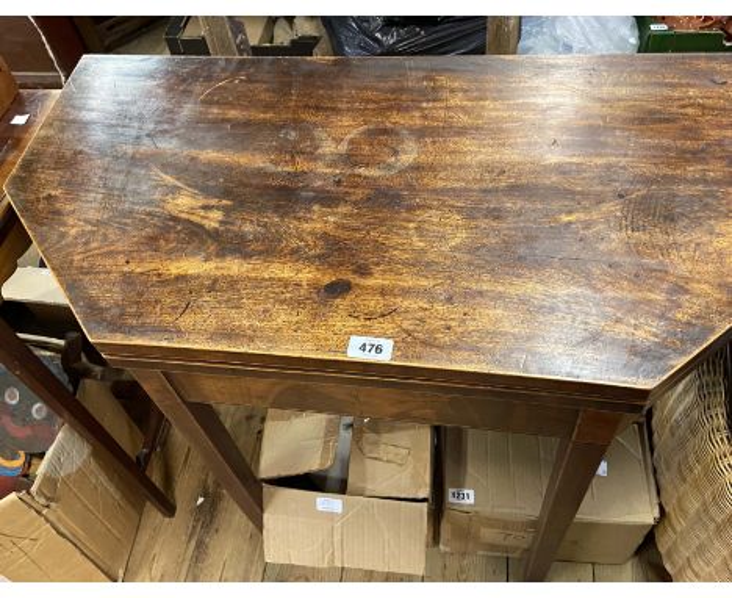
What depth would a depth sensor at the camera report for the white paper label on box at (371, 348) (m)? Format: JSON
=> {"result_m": 1.33}
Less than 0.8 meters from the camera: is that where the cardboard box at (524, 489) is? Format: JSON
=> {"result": false}
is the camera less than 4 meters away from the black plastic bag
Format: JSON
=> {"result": true}
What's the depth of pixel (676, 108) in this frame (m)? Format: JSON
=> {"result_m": 1.50}
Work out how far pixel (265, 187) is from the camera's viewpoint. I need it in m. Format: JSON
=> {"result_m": 1.48}
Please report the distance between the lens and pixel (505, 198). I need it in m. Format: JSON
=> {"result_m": 1.43}
